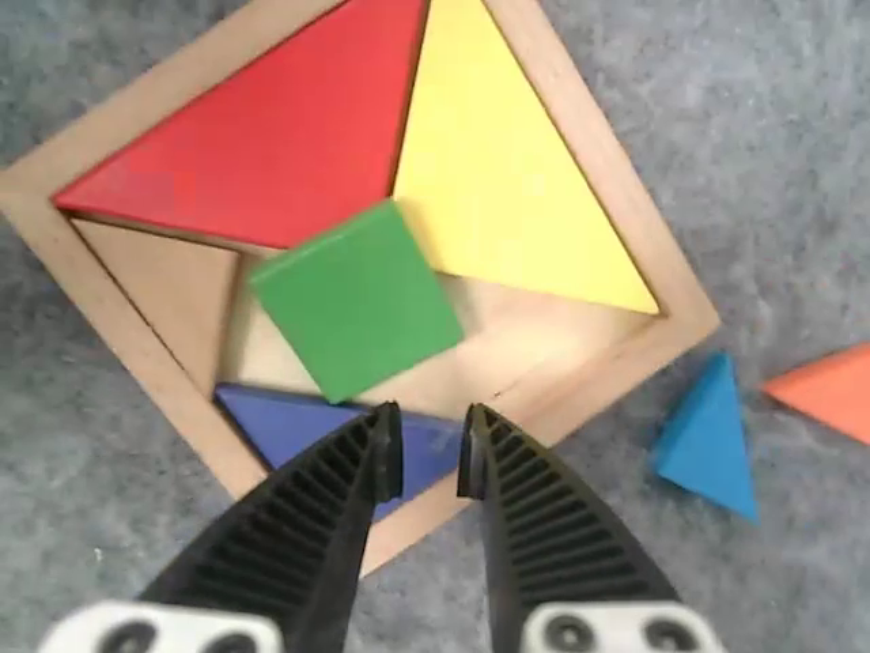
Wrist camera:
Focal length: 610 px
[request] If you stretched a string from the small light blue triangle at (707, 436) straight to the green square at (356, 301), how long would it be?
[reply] 95 mm.
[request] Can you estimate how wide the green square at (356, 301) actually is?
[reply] 36 mm.
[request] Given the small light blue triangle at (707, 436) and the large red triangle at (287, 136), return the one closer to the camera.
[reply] The large red triangle.
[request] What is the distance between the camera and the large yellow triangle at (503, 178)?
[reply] 140 mm.
